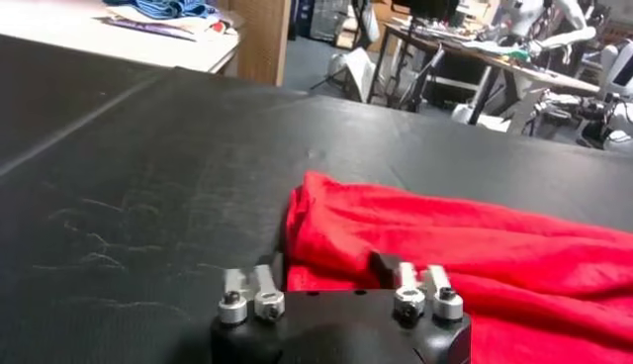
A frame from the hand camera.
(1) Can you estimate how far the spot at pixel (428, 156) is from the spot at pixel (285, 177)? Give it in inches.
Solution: 8.6
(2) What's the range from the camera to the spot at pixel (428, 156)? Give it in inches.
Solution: 17.2
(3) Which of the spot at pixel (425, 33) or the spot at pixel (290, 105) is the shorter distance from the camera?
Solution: spot at pixel (290, 105)
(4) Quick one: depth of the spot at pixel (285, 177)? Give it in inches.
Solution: 12.6
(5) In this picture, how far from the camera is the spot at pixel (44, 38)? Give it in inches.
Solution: 21.8
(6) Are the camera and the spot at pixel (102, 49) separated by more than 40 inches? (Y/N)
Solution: N
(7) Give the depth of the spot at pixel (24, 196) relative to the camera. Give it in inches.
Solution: 9.0
